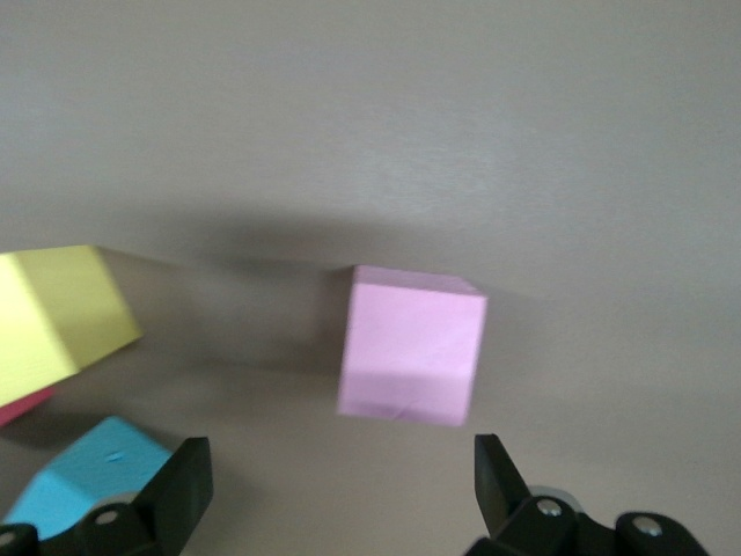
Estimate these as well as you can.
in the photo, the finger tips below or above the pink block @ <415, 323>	below
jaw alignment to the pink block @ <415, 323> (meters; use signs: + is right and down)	0.03, -0.03
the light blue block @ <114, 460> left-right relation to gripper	left
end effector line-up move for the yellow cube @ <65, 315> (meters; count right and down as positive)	-0.14, -0.04
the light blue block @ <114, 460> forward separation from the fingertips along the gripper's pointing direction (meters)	0.08
